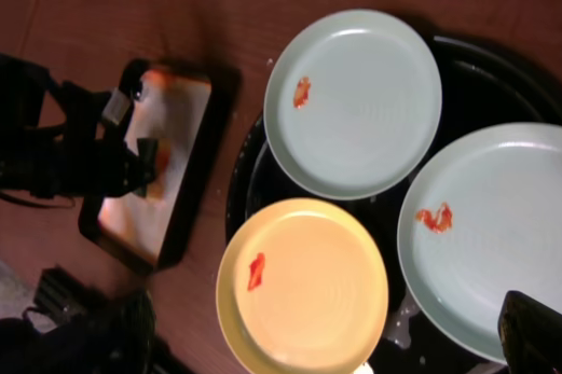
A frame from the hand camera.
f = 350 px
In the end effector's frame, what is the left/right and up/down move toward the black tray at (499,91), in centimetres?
right 15.9 centimetres and up 2.4 centimetres
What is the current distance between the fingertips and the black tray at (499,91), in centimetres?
~30.0 centimetres
